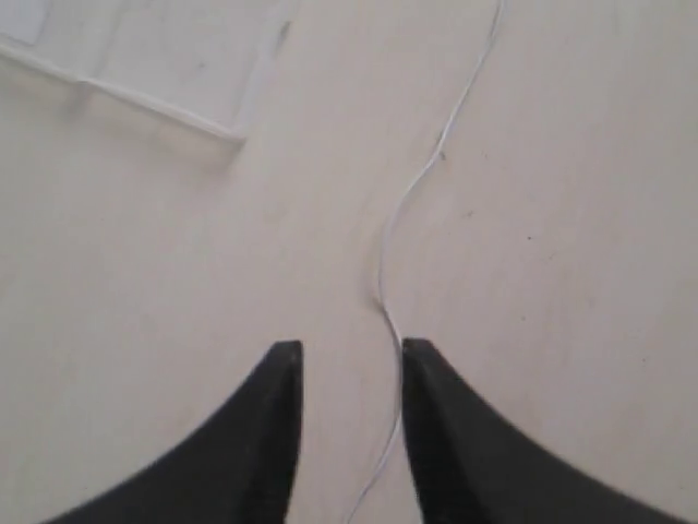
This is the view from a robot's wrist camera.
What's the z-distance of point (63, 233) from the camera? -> 29.2 cm
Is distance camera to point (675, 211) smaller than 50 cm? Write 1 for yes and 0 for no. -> 1
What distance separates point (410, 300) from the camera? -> 27.6 cm
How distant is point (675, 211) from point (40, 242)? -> 32.9 cm
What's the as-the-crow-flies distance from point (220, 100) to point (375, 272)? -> 12.3 cm
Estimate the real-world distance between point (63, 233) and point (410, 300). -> 18.9 cm
